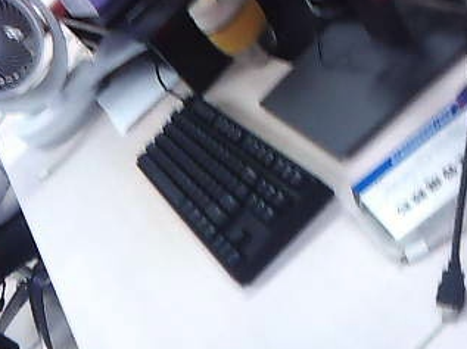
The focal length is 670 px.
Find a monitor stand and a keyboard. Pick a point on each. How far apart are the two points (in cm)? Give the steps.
Monitor stand: pixel (351, 81), depth ≈ 79.5 cm
Keyboard: pixel (246, 199), depth ≈ 73.5 cm
Gap in the image plane ≈ 18.7 cm
Depth gap = 79.5 - 73.5 = 6.0 cm
Straight-line distance = √(gap in the image plane² + depth gap²) = √(18.7² + 6.0²) = 19.6 cm
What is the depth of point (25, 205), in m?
1.19
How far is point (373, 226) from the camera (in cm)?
61.9
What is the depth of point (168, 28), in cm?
97.3
